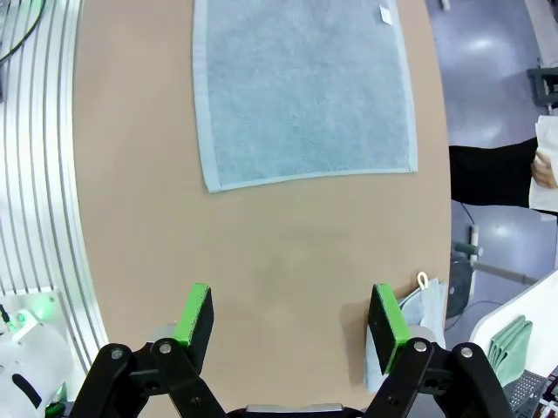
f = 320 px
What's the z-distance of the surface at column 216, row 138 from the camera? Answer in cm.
38.8 centimeters
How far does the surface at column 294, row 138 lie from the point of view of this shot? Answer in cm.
42.0 centimeters
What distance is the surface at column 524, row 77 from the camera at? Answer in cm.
193.4 centimeters
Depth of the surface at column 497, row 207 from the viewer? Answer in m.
1.867 meters
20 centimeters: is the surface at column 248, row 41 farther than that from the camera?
yep
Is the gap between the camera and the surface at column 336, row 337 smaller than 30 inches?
yep
